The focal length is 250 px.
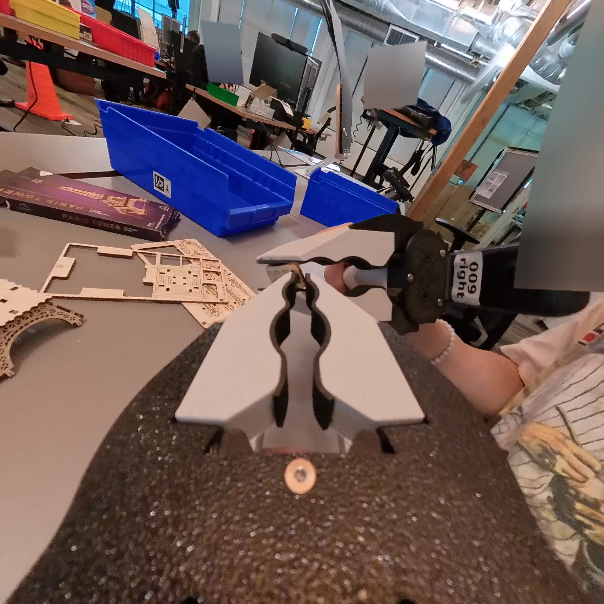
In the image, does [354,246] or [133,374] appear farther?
[133,374]

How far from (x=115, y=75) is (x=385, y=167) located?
250.9 cm

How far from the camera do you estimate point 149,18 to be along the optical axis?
4081mm

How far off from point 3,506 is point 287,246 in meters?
0.204

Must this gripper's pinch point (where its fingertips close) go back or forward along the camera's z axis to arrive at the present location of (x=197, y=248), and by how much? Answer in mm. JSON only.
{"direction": "forward", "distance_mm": 217}

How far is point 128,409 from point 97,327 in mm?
206

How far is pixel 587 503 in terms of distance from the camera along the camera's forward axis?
0.176 metres

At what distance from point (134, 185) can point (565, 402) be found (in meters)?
0.641

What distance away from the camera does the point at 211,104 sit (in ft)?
9.421

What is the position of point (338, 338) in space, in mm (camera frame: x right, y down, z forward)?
(13, 13, 90)

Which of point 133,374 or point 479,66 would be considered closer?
point 133,374

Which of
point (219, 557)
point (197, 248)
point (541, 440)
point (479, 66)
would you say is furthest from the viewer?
point (479, 66)

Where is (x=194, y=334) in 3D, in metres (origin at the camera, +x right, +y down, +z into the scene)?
(-0.108, 0.033, 0.256)

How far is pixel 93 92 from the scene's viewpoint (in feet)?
11.323

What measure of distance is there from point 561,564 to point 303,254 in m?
0.140

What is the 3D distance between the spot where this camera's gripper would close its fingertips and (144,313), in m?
0.189

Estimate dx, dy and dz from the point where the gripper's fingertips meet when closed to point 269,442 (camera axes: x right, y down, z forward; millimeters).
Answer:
(-26, 127, 51)

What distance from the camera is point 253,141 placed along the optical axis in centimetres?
377.1

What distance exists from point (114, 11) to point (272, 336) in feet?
20.490

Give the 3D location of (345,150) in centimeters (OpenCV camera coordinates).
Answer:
(17.7, -61.8, 103.5)

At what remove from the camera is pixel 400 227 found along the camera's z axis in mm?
188

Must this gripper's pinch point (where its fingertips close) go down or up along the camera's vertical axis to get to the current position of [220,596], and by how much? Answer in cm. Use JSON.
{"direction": "down", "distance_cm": 5.7}

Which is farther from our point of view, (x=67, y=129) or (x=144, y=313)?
(x=67, y=129)

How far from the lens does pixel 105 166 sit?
46.5 cm

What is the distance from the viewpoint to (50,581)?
41mm

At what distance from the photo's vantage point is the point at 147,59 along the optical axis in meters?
1.620

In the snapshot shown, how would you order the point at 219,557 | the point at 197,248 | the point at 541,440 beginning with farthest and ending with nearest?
the point at 197,248 → the point at 541,440 → the point at 219,557
